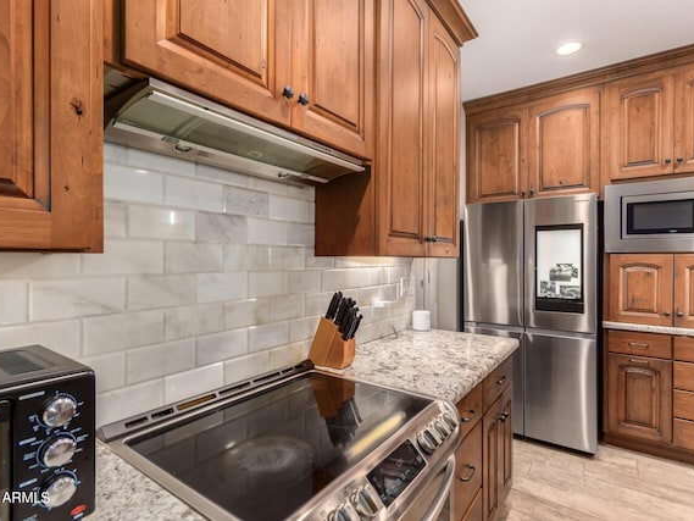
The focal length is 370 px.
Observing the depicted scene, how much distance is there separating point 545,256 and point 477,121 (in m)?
1.35

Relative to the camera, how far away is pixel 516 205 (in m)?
2.82

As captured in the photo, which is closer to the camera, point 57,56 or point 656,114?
point 57,56

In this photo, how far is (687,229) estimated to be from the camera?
2386 mm

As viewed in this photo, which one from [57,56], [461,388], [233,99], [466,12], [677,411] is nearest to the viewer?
[57,56]

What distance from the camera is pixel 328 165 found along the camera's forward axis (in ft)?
4.37

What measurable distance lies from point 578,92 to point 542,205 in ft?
3.12

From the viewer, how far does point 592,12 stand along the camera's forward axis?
2.05 metres

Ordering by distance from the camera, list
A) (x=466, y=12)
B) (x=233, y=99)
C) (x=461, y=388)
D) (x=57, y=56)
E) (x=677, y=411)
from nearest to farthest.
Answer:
(x=57, y=56) < (x=233, y=99) < (x=461, y=388) < (x=466, y=12) < (x=677, y=411)

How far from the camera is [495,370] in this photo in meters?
1.72

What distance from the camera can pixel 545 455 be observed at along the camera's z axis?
8.67 ft

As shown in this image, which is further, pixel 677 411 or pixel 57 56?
pixel 677 411

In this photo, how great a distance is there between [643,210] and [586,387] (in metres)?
1.28

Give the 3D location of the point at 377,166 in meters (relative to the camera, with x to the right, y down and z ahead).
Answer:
(0.12, -0.36, 1.42)

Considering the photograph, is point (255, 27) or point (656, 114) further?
point (656, 114)

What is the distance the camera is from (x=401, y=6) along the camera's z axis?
1.55 meters

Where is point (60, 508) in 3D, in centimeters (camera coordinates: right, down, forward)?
(-44, 38, 58)

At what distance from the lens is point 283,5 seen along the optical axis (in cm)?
102

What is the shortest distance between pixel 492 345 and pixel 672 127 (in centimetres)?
208

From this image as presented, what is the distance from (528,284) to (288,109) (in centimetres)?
237

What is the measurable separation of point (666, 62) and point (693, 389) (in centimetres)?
219

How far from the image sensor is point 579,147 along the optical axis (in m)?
2.81

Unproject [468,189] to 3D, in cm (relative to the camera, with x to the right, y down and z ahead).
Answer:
(108, -62, 328)
